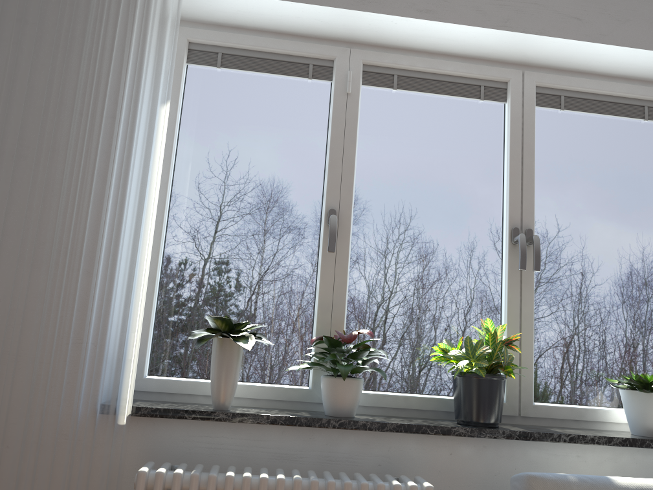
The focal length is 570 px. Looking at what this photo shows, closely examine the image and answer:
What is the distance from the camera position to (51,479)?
5.60ft

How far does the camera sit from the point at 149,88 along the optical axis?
1.97m

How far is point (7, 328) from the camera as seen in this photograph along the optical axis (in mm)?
1774

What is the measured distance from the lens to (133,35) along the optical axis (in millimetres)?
2026

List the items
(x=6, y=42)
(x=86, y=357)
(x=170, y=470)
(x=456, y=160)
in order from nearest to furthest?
1. (x=170, y=470)
2. (x=86, y=357)
3. (x=6, y=42)
4. (x=456, y=160)

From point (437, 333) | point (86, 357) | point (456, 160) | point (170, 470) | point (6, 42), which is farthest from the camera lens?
point (456, 160)

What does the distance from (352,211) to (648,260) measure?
4.23 ft

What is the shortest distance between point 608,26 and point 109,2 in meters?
1.92

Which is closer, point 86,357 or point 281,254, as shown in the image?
point 86,357

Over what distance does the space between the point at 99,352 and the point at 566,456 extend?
1609 millimetres

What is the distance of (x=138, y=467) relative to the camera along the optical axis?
1.82m

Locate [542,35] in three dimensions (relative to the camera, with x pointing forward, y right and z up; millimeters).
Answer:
(2288, 856, 830)

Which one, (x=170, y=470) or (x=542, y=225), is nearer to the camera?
(x=170, y=470)

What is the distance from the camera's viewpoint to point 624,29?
2.34 m

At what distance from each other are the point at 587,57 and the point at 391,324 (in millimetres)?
1387

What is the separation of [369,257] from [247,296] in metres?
0.51

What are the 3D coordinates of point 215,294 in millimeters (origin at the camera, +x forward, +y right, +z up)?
(2201, -425, -189)

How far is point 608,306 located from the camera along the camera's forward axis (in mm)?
2373

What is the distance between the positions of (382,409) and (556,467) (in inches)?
24.9

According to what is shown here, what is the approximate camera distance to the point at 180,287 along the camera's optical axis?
219 centimetres

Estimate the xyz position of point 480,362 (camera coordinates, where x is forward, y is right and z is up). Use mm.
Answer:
(1962, 529, -404)

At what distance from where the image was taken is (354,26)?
232cm
